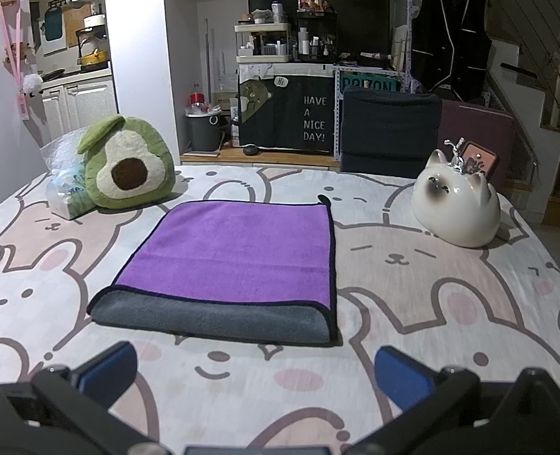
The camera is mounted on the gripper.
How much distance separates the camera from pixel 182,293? Estimated at 449 millimeters.
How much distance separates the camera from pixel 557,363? Estimated at 333 millimeters.
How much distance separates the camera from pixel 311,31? Estimated at 2079 millimeters.
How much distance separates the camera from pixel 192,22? Estimated at 2282 millimeters.
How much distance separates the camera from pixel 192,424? Estimated at 295 millimeters.
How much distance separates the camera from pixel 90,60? Estimated at 2174 millimeters.
